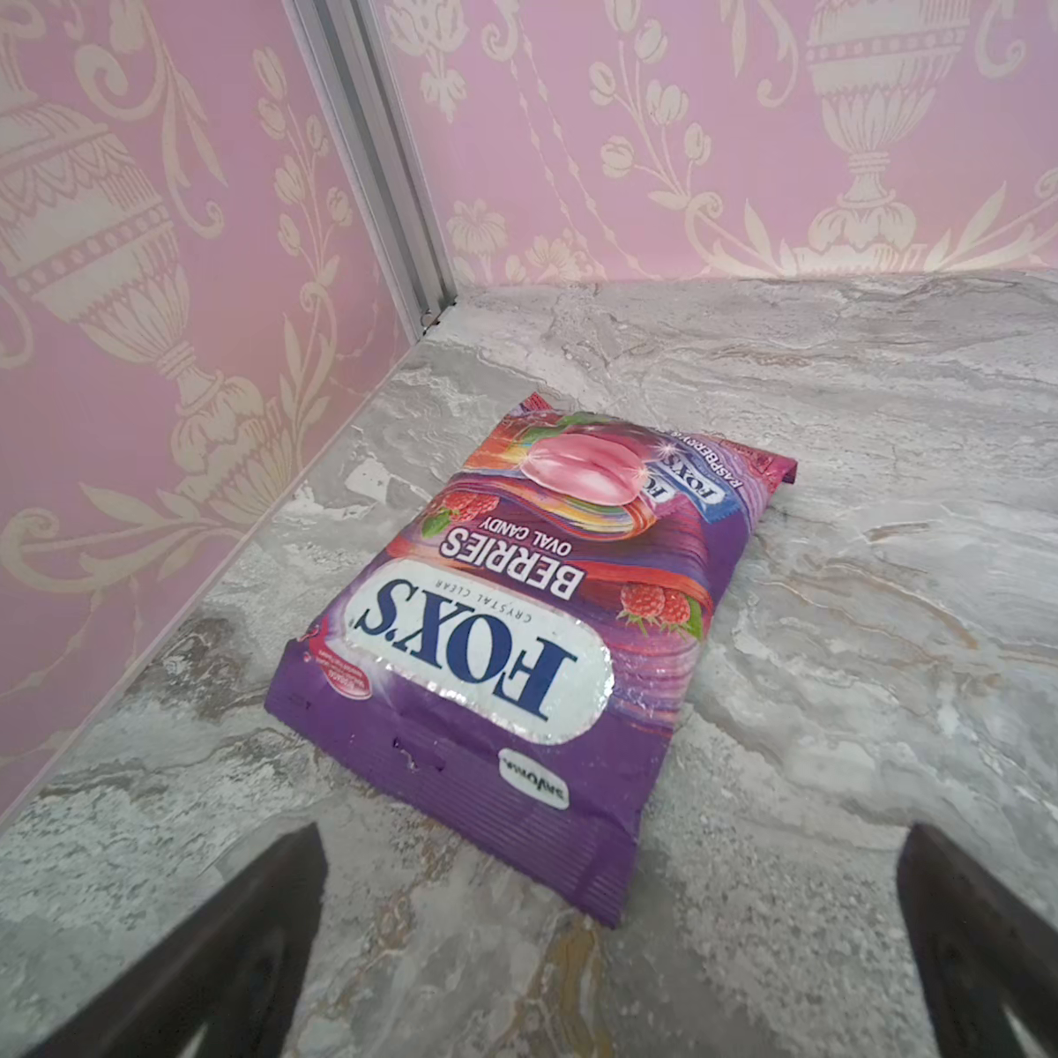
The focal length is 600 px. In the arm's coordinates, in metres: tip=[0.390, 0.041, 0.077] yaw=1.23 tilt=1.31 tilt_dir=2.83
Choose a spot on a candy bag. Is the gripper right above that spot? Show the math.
Candy bag: at (489, 674)
Going straight down, the gripper lands at: (639, 981)
Gap right in the picture ≈ -0.038 m
Gap up in the picture ≈ 0.065 m
Picture right, in the arm's axes = (cos(yaw), sin(yaw)) = (cos(1.23), sin(1.23)) = (0.334, 0.942)
Picture up, in the arm's axes = (-sin(yaw), cos(yaw)) = (-0.942, 0.334)
Move = gap right × picture right + gap up × picture up = -0.038 × (0.334, 0.942) + 0.065 × (-0.942, 0.334) = (-0.074, -0.014) m
New position = tip + move = (0.390, 0.041) + (-0.074, -0.014) = (0.316, 0.027) m
Length of the move = √((-0.074)² + (-0.014)²) = 0.075 m
Lined up (within 0.02 m)? 0.075 ≥ 0.02, so no
